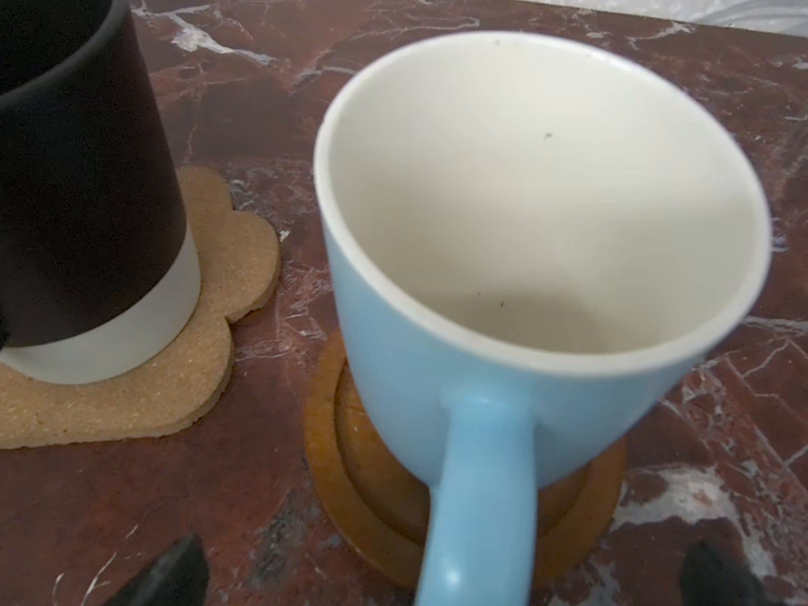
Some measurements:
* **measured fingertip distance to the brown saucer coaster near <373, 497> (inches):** 2.6
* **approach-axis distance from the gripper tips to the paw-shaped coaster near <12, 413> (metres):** 0.068
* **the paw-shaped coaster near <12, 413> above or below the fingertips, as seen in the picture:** above
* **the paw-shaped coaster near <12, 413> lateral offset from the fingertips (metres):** left by 0.137
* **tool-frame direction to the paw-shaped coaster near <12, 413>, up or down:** down
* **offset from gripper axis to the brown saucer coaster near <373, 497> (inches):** left by 0.7, down by 1.6
